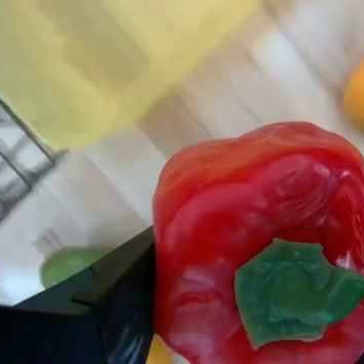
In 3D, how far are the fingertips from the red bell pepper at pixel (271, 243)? Approx. 3.1 centimetres
